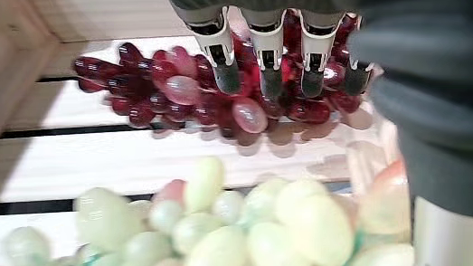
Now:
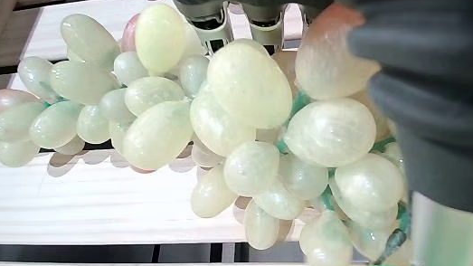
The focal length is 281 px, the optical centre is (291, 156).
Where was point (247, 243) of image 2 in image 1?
out of view
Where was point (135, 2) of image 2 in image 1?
[139, 140]
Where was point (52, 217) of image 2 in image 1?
out of view
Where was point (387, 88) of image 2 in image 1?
on the gripper
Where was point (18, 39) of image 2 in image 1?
out of view
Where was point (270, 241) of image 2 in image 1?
out of view
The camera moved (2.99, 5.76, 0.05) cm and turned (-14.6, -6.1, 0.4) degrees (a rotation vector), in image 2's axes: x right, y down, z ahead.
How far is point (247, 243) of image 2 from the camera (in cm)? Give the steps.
Same point in image 1: out of view, so can't triangulate
Depth by eye ~ 16.0 cm
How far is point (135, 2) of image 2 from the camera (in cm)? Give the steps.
Same point in image 1: (139, 140)
Lens distortion: small
With the camera's turn undone = (139, 140) rotated by (14.6, 6.1, -0.4) degrees = (169, 69)
Parallax in y = 69 - 2 = 67 px
Pixels from centre = 69 - 156 = -87 px
Depth = (focal length * move down - pixels from centre * move ahead) / parallax = (281 * 5.76 - (-87) * 0.05) / 67 = (1618.56 - (-4.35)) / 67 = 1622.91 / 67 = 24.2 cm
